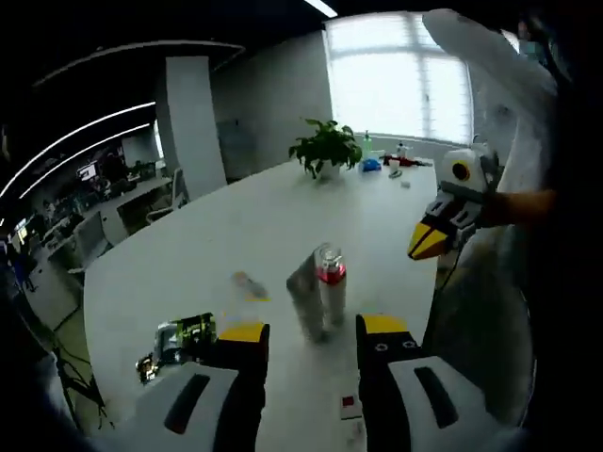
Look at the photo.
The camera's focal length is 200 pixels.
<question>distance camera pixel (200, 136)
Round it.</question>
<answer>About 244 cm</answer>
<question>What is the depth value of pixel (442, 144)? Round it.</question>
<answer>About 173 cm</answer>
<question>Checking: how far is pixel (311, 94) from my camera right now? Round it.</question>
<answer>About 227 cm</answer>
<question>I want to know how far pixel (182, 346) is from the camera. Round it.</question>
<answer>About 28 cm</answer>
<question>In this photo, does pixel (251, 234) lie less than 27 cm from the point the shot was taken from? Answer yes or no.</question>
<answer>No</answer>
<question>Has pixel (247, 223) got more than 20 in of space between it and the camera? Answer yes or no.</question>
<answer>Yes</answer>
